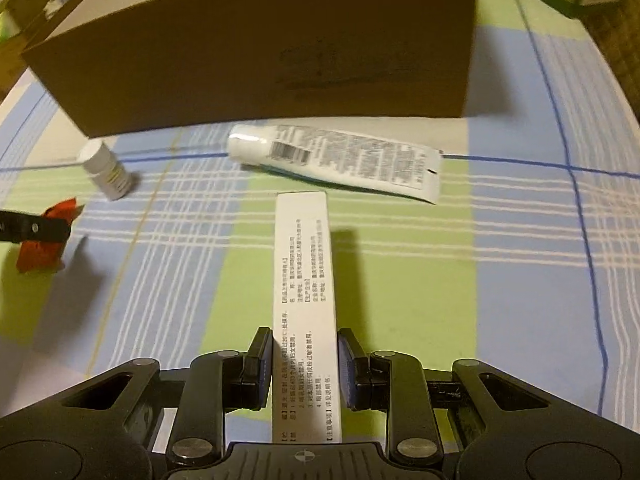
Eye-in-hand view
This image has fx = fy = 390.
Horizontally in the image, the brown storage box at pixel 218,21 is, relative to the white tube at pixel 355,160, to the left.
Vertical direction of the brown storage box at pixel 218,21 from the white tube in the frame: up
